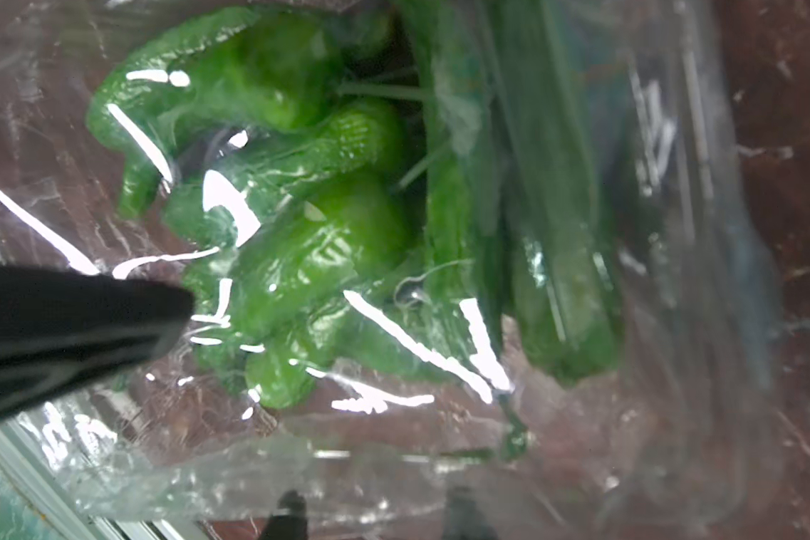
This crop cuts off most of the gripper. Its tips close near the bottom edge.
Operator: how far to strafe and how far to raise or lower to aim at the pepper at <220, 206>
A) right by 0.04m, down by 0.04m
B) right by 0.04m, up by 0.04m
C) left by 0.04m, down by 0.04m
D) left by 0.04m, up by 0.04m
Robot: D
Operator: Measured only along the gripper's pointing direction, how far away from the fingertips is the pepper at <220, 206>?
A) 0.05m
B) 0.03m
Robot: A
